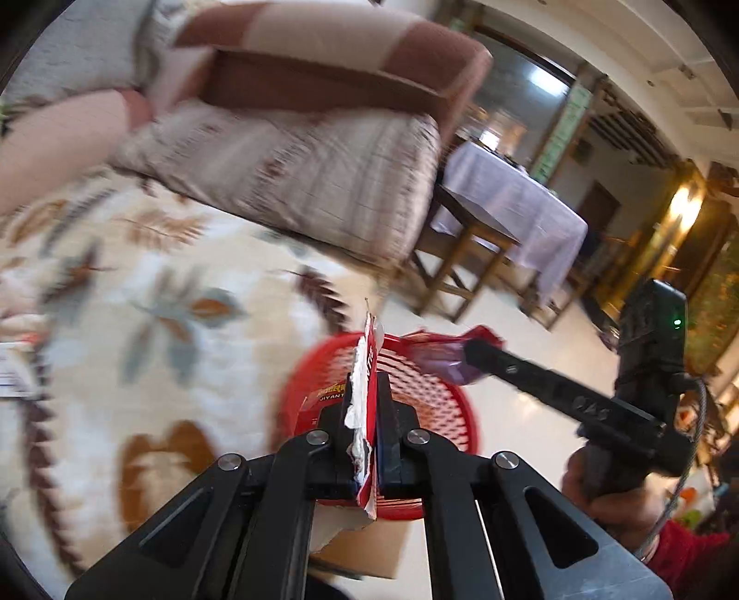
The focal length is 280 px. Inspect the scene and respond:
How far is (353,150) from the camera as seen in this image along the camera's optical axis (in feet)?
1.487

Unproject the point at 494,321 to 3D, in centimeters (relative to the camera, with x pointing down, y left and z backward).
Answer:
(7.9, -70.7, -148.1)

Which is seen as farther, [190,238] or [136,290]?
[190,238]

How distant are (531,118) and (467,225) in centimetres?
294.6

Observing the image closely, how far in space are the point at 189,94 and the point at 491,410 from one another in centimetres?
147.1

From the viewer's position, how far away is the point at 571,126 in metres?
1.986

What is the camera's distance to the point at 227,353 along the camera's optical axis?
0.827ft

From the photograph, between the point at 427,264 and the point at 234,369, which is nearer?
the point at 234,369

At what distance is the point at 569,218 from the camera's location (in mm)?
1379

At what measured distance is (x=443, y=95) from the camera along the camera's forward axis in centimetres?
42.9

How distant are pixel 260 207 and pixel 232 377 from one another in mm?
314

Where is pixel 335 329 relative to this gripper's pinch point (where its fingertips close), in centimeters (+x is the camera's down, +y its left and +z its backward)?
(-0.7, 4.1, -22.3)

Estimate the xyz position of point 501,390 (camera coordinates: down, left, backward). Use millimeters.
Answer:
(345, -557, -1057)

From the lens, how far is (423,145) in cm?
44.2

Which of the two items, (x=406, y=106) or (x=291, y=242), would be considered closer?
(x=291, y=242)

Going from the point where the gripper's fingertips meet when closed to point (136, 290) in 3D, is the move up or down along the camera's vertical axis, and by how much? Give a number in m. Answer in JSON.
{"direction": "up", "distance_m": 0.054}

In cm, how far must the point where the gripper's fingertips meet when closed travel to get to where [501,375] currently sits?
8.9

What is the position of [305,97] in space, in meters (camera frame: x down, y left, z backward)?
(-0.514, 0.154, -0.544)

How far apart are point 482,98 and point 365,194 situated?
3.488 m

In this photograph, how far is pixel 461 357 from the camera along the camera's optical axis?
185 mm

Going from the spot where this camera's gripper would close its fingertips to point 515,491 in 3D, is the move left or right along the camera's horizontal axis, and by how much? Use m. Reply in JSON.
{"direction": "right", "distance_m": 0.036}

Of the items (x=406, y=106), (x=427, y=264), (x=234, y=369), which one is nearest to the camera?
(x=234, y=369)

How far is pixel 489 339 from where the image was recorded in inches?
6.99

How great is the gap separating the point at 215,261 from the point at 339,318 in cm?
18.3

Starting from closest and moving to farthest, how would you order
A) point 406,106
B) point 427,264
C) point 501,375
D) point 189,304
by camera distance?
1. point 501,375
2. point 189,304
3. point 406,106
4. point 427,264

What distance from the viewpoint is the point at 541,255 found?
5.213 ft

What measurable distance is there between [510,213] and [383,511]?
1736 millimetres
